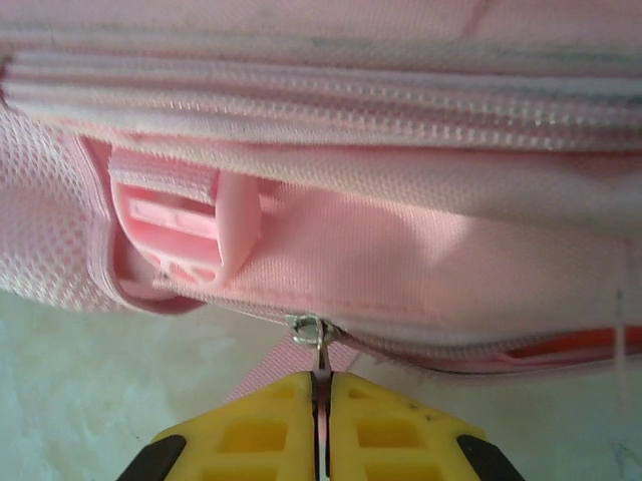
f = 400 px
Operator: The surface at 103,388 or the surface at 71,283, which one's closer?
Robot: The surface at 71,283
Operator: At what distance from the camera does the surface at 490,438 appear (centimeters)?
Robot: 11.1 cm
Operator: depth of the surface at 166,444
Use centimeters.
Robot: 6.2 cm
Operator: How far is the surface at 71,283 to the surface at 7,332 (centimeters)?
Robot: 12.9 cm
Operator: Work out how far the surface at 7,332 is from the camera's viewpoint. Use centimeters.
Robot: 19.0 cm
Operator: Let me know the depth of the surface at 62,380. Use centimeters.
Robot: 16.9 cm
